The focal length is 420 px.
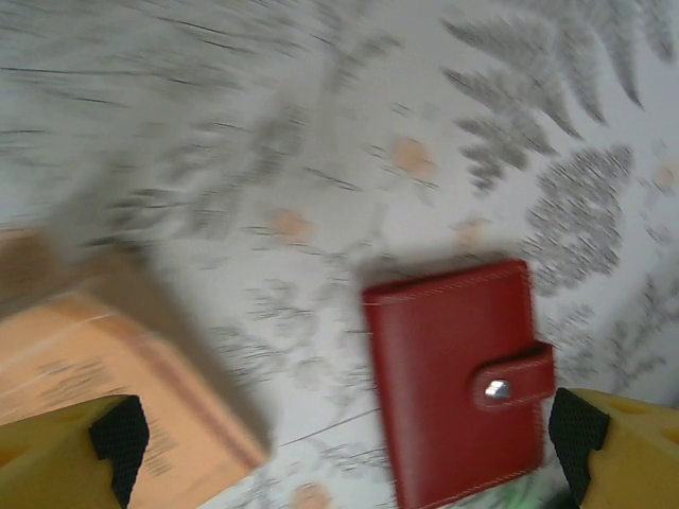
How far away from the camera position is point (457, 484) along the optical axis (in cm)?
18.6

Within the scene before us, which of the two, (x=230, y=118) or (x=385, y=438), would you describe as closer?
(x=230, y=118)

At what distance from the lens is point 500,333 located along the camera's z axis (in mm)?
176

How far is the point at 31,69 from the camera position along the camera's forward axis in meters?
0.15

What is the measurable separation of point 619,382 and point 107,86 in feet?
0.87

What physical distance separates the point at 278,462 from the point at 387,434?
5.3cm

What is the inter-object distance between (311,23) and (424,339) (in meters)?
0.13

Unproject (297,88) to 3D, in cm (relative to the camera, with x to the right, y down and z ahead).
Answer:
(-1.8, -6.4, 16.1)

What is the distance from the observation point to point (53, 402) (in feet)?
0.48

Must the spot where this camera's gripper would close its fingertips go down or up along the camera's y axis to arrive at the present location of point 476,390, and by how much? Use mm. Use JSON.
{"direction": "down", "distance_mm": 23}

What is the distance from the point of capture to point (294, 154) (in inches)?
6.50

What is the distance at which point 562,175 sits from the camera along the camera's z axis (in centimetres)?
18.1

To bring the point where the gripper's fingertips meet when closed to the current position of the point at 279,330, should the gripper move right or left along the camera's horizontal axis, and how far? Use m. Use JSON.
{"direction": "left", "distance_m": 0.028}

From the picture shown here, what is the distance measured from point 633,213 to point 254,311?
178 millimetres

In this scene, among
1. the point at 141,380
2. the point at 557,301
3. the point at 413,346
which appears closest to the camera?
the point at 141,380

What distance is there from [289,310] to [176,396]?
0.05 meters

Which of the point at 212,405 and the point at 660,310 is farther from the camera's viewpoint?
the point at 660,310

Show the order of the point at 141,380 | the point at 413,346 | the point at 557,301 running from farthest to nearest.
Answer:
the point at 557,301 > the point at 413,346 > the point at 141,380

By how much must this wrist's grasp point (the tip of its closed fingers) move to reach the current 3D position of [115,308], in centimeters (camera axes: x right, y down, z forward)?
(-7.6, -1.8, 4.2)

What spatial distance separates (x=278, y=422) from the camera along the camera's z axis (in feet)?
0.61

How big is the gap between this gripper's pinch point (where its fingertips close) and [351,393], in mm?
98

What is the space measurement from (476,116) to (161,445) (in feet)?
0.61

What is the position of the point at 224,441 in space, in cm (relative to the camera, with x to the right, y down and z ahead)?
(-4.8, 7.5, 16.5)

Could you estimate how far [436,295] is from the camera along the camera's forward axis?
0.547ft

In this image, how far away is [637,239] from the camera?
0.630 ft

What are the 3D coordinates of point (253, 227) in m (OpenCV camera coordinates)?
(-0.036, -0.011, 0.168)
